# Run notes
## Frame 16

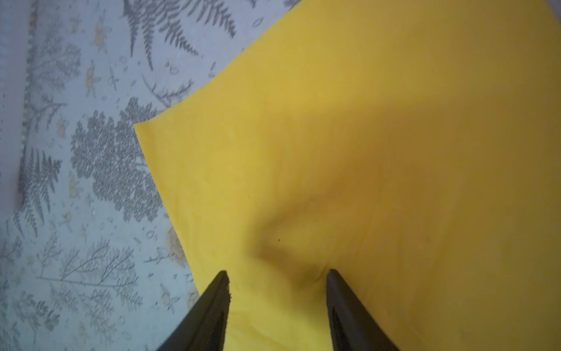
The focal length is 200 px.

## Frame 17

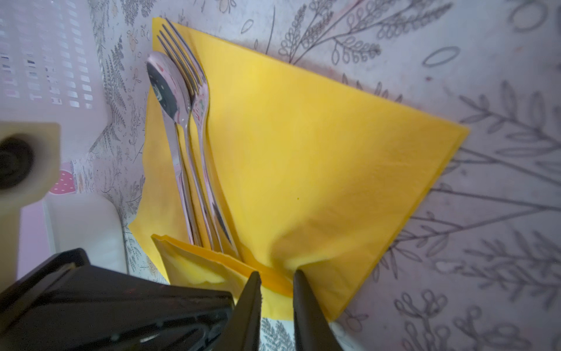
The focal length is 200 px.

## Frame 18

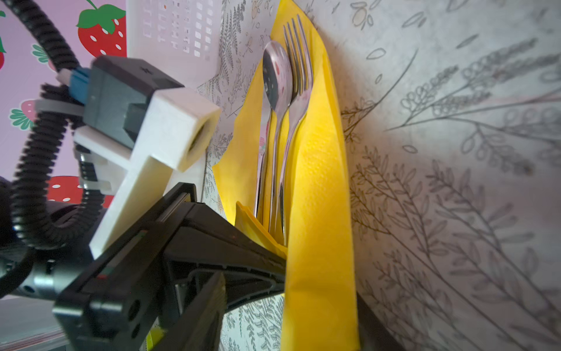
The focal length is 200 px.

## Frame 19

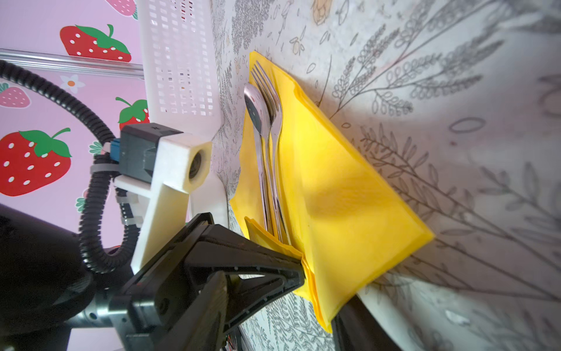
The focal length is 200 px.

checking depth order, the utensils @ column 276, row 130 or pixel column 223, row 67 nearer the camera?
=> utensils @ column 276, row 130
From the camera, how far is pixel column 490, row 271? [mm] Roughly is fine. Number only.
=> 57
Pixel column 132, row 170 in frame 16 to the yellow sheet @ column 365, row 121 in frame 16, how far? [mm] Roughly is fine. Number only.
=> 168
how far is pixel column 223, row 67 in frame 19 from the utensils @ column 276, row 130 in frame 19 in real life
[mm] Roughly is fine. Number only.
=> 208
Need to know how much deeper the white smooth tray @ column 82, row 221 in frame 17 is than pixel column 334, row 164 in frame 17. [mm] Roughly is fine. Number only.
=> 168
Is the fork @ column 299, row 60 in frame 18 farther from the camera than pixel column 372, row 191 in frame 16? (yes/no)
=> Yes.
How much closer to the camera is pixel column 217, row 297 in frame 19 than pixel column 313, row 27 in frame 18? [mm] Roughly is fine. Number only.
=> 43
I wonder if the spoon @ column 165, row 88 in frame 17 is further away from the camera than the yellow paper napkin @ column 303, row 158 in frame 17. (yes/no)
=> Yes.
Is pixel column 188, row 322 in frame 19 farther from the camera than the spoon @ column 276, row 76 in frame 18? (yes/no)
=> No.
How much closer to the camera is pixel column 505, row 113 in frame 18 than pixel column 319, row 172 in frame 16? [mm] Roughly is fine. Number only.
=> 39
